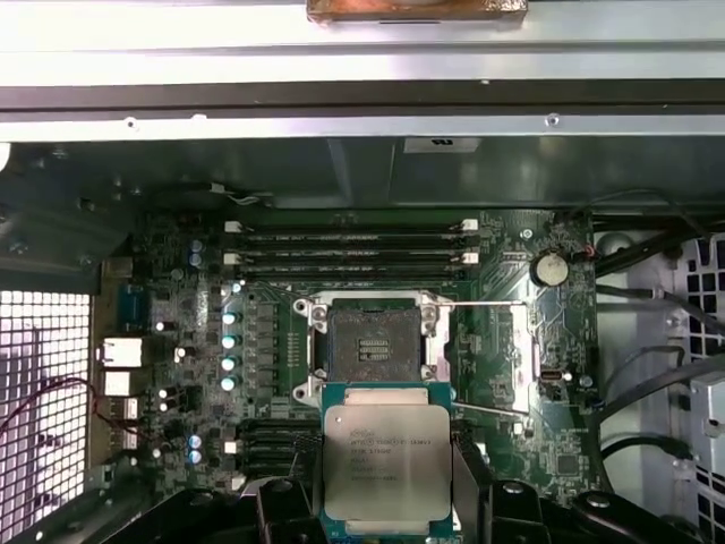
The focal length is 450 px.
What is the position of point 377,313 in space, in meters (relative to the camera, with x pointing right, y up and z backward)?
(0.011, -0.023, -0.287)

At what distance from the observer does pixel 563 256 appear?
0.286 metres

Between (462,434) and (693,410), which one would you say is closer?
(462,434)

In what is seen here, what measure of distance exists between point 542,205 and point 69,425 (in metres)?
0.306

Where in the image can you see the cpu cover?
(523, 351)

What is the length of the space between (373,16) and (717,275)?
0.920 ft

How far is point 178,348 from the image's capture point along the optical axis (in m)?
0.289

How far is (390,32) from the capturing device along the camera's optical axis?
31.9 centimetres

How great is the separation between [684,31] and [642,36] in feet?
0.092

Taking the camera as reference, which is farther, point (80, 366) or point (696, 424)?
point (80, 366)

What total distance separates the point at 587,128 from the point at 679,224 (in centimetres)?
20.6

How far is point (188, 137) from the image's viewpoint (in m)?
0.147

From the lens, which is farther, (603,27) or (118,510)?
(603,27)

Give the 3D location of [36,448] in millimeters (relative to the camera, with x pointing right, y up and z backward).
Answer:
(-157, -84, -216)

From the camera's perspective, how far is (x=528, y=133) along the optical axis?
0.144 metres

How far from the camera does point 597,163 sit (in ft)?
0.676

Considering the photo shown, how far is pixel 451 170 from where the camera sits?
21.9 cm

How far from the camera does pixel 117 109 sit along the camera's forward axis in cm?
14.8
